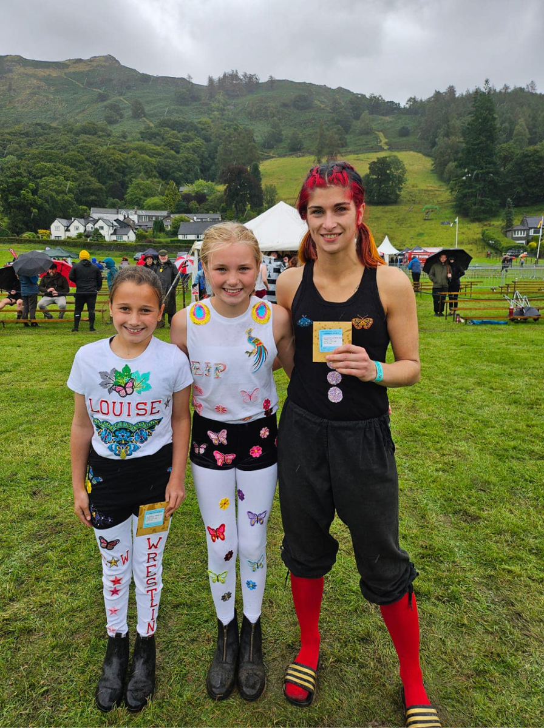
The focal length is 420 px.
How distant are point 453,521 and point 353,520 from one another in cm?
196

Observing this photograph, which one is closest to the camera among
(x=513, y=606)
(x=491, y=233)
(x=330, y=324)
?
(x=330, y=324)

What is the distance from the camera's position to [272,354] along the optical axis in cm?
191

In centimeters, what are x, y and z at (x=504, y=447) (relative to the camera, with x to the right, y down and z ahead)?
(253, 91, 452)

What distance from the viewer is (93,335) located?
1110cm

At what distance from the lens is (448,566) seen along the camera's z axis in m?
2.81

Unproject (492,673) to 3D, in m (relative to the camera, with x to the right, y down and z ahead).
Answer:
(1.10, 1.55, 2.08)

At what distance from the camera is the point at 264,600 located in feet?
8.52

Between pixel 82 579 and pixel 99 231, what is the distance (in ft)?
254

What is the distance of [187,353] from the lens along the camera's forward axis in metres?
1.97

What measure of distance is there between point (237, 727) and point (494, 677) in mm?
1276

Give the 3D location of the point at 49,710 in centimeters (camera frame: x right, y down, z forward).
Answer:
(-104, 162, 194)

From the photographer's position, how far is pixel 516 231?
201 ft

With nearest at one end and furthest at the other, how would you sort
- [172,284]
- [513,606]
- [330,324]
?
[330,324]
[513,606]
[172,284]

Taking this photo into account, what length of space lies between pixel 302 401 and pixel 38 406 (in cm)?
541

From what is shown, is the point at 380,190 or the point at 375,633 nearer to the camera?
the point at 375,633

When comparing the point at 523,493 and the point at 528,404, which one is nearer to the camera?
the point at 523,493

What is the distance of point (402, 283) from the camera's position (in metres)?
1.74

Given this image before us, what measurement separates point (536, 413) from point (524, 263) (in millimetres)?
46651

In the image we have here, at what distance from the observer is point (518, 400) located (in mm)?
5918

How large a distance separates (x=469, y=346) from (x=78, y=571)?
885 centimetres

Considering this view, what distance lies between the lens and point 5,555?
2.96 m

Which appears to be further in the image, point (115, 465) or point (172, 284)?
point (172, 284)
